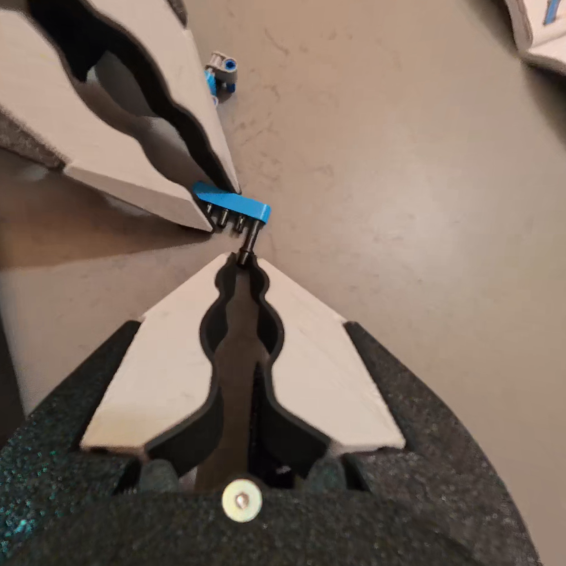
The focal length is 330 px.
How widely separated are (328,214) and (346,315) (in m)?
0.049

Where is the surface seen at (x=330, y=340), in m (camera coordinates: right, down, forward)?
(0.012, 0.015, 0.090)

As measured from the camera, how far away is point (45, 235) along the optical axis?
14.5 centimetres

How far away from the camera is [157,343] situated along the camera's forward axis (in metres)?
0.083

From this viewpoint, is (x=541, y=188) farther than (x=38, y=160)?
Yes

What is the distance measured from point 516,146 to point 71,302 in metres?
0.228

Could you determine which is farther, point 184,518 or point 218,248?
point 218,248

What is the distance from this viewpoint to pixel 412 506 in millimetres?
56

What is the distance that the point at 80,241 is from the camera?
147 mm

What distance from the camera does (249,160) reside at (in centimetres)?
16.3

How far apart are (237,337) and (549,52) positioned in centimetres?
20.4

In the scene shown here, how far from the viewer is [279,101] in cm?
16.9

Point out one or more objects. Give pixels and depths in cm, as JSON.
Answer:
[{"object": "end black pin", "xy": [248, 244], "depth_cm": 15.2}]

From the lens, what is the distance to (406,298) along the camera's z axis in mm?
161

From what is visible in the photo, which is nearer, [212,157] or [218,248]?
[212,157]

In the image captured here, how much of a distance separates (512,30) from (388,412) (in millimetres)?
218

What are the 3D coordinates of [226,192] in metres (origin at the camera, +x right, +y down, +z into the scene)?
(-0.028, -0.042, 0.152)

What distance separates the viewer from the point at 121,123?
0.519 ft
